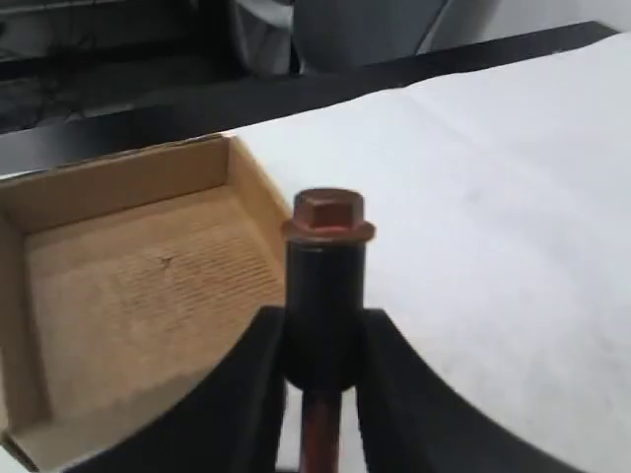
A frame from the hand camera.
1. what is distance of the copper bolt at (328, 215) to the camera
The depth is 10.4 cm.
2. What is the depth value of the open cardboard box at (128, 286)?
Its depth is about 28.7 cm.
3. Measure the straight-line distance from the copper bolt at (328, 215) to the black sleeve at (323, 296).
~1.7 cm
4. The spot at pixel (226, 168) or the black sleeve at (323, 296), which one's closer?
That's the black sleeve at (323, 296).
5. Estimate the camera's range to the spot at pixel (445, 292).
30.2 cm, roughly.
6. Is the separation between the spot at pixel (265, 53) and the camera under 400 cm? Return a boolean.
True
